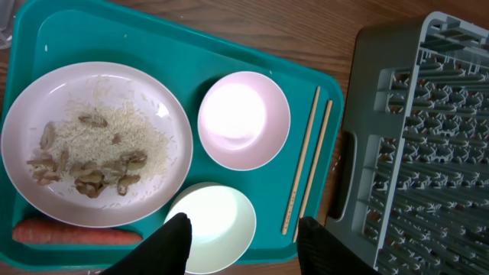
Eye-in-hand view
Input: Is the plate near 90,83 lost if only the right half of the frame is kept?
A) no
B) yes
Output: B)
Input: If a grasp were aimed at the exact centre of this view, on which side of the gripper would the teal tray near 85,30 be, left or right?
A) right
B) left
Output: B)
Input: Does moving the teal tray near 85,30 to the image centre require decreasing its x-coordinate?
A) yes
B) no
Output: B)
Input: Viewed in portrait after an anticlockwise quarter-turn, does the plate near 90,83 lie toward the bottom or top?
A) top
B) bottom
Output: B)
